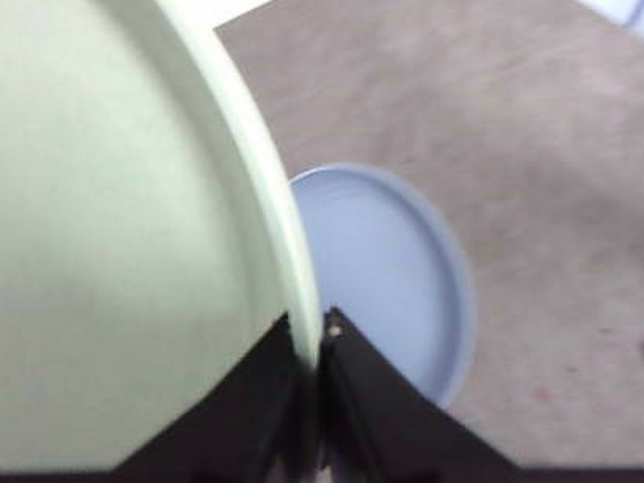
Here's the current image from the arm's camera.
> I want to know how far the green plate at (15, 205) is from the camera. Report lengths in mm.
About 170 millimeters
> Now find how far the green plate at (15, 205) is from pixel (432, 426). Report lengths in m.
About 0.122 meters
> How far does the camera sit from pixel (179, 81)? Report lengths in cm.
About 13.9 centimeters
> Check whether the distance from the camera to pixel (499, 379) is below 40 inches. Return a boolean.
True
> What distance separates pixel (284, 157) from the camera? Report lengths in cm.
About 74.2 centimeters
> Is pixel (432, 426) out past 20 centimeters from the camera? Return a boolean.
False
